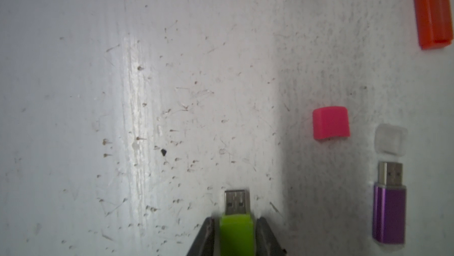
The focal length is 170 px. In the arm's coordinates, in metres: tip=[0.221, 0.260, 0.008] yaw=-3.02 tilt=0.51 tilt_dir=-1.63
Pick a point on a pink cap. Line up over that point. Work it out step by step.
Pink cap: at (331, 123)
Going straight down, the gripper lands at: (236, 227)
Offset right in the image ≈ 0.053 m
Offset up in the image ≈ 0.054 m
Image right, in the arm's axes = (cos(yaw), sin(yaw)) = (cos(-3.02), sin(-3.02)) = (-0.993, -0.121)
Image up, in the arm's axes = (-sin(yaw), cos(yaw)) = (0.121, -0.993)
Move = offset right · image right + offset up · image up = 0.053 · (-0.993, -0.121) + 0.054 · (0.121, -0.993) = (-0.046, -0.060) m
Target = tip + move = (0.221, 0.260) + (-0.046, -0.060) = (0.175, 0.200) m
Length of the move = √((-0.046)² + (-0.060)²) = 0.076 m
Lined up before moving (within 0.02 m)? 0.076 ≥ 0.02, so no
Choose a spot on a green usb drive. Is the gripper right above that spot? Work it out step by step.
Green usb drive: at (237, 241)
Going straight down, the gripper lands at: (236, 227)
Offset right in the image ≈ -0.001 m
Offset up in the image ≈ -0.005 m
Image right, in the arm's axes = (cos(yaw), sin(yaw)) = (cos(-3.02), sin(-3.02)) = (-0.993, -0.121)
Image up, in the arm's axes = (-sin(yaw), cos(yaw)) = (0.121, -0.993)
Move = offset right · image right + offset up · image up = -0.001 · (-0.993, -0.121) + (-0.005) · (0.121, -0.993) = (0.000, 0.005) m
Target = tip + move = (0.221, 0.260) + (0.000, 0.005) = (0.221, 0.265) m
Length of the move = √(0.000² + 0.005²) = 0.005 m
Lined up (within 0.02 m)? 0.005 < 0.02, so yes
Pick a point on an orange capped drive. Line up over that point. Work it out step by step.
Orange capped drive: at (433, 13)
Going straight down, the gripper lands at: (236, 227)
Offset right in the image ≈ 0.122 m
Offset up in the image ≈ 0.119 m
Image right, in the arm's axes = (cos(yaw), sin(yaw)) = (cos(-3.02), sin(-3.02)) = (-0.993, -0.121)
Image up, in the arm's axes = (-sin(yaw), cos(yaw)) = (0.121, -0.993)
Move = offset right · image right + offset up · image up = 0.122 · (-0.993, -0.121) + 0.119 · (0.121, -0.993) = (-0.107, -0.133) m
Target = tip + move = (0.221, 0.260) + (-0.107, -0.133) = (0.114, 0.127) m
Length of the move = √((-0.107)² + (-0.133)²) = 0.171 m
Lined up before moving (within 0.02 m)? 0.171 ≥ 0.02, so no
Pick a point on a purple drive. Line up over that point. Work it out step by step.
Purple drive: at (389, 213)
Going straight down, the gripper lands at: (236, 227)
Offset right in the image ≈ 0.090 m
Offset up in the image ≈ 0.005 m
Image right, in the arm's axes = (cos(yaw), sin(yaw)) = (cos(-3.02), sin(-3.02)) = (-0.993, -0.121)
Image up, in the arm's axes = (-sin(yaw), cos(yaw)) = (0.121, -0.993)
Move = offset right · image right + offset up · image up = 0.090 · (-0.993, -0.121) + 0.005 · (0.121, -0.993) = (-0.089, -0.016) m
Target = tip + move = (0.221, 0.260) + (-0.089, -0.016) = (0.132, 0.244) m
Length of the move = √((-0.089)² + (-0.016)²) = 0.090 m
Lined up before moving (within 0.02 m)? 0.090 ≥ 0.02, so no
